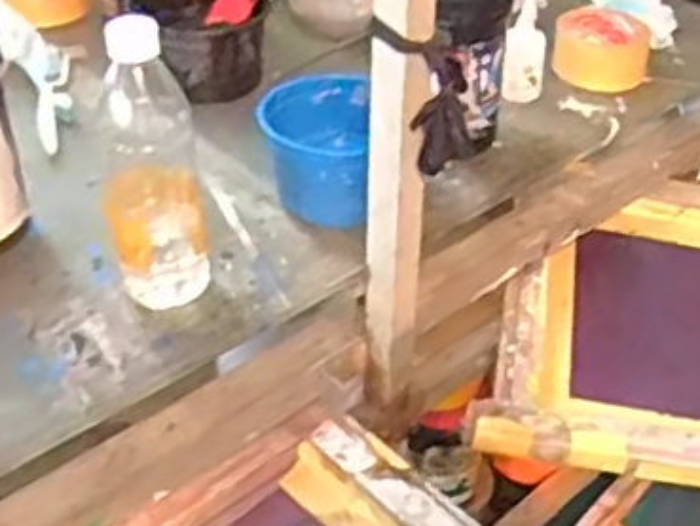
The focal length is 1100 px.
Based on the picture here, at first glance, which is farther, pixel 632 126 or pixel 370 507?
pixel 632 126

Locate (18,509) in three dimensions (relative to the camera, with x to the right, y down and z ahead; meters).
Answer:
(-0.213, 0.163, 0.777)

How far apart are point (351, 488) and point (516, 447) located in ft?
0.454

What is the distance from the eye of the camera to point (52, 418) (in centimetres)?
76.9

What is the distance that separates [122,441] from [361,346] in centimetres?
19.9

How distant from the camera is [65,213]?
971mm

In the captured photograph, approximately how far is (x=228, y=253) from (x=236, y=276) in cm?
2.6

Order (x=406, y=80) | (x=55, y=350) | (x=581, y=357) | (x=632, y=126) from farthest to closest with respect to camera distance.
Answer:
(x=632, y=126), (x=581, y=357), (x=55, y=350), (x=406, y=80)

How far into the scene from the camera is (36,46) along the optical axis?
3.625ft

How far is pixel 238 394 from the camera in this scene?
0.869 meters

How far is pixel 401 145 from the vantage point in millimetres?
769

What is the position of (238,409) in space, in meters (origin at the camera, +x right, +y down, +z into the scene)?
(-0.082, 0.112, 0.867)

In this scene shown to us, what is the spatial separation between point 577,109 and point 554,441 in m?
0.370

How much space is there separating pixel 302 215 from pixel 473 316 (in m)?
0.318

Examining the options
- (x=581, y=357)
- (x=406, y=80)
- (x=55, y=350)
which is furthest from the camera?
(x=581, y=357)

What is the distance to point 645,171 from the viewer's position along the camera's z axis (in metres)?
1.137

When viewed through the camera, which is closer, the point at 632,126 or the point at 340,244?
the point at 340,244

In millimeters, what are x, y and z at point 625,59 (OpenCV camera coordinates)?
(292, -217, 1135)

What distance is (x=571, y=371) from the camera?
1004 mm

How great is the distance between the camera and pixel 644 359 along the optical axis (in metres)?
1.003

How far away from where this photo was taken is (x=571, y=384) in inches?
39.03

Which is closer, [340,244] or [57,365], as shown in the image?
[57,365]

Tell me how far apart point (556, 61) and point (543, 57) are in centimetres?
7.9
